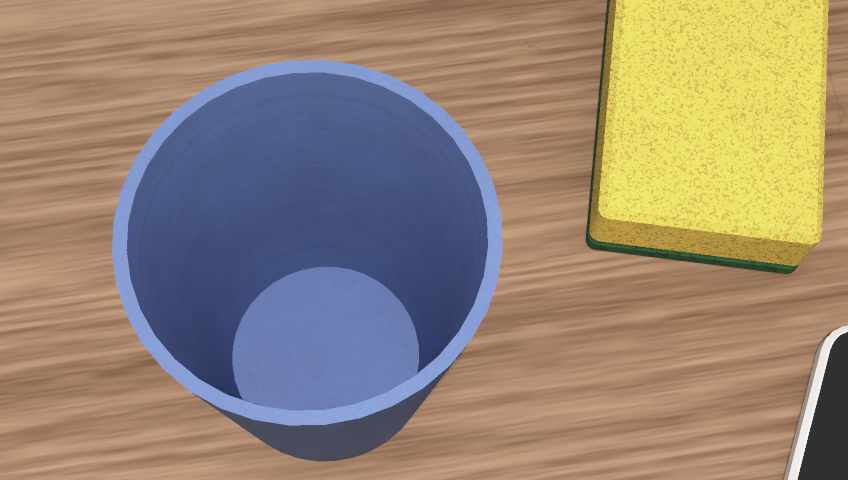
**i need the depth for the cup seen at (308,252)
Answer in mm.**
375

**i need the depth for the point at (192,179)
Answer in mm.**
314

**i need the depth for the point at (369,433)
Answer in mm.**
317

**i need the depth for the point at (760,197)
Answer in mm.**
370

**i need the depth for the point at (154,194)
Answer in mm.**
300

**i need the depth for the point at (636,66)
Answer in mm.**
382

